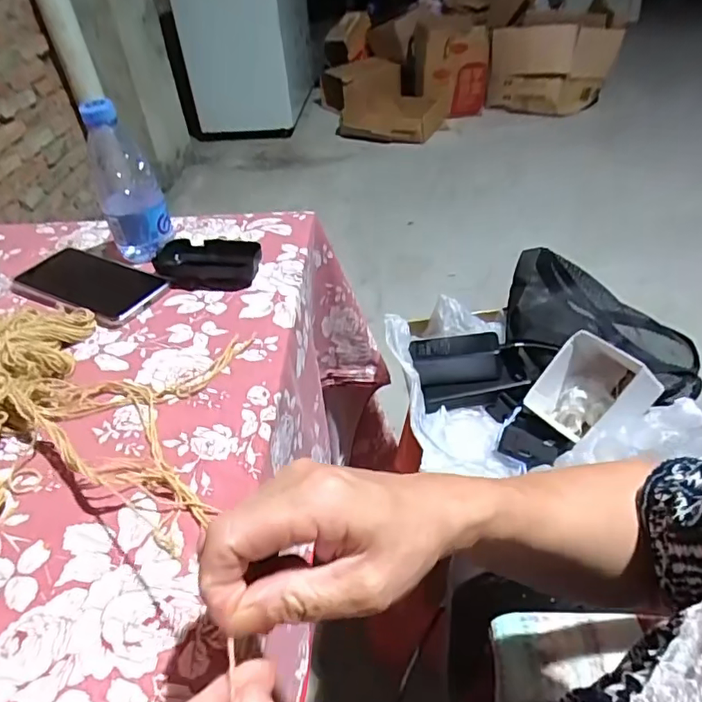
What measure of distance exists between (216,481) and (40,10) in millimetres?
2482

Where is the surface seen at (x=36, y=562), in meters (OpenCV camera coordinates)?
(-0.200, 0.134, 0.341)

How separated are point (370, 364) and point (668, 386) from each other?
0.39 meters

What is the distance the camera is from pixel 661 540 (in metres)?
0.31

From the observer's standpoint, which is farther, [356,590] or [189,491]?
[189,491]

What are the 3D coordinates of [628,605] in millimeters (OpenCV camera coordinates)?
(183, 168, 355)

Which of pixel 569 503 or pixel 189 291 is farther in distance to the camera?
pixel 189 291

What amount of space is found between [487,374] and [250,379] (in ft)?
1.41

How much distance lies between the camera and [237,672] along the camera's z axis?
221 millimetres

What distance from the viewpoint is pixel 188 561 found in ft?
1.09

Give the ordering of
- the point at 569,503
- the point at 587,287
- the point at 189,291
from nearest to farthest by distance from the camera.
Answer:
the point at 569,503
the point at 189,291
the point at 587,287

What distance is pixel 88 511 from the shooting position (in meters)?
0.37

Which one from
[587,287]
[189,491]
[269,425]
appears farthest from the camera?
[587,287]

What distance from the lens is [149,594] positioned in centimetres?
32.0

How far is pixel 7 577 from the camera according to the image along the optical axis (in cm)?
33.5

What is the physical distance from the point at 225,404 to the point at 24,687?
21.2 centimetres

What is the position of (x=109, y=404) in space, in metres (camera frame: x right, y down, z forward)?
(-0.197, 0.044, 0.439)

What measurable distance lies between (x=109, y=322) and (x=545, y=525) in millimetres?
424

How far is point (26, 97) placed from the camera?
196.5 centimetres

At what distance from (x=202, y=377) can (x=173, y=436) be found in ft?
0.21

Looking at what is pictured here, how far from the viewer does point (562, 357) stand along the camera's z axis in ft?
2.19

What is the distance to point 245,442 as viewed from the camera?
400 mm
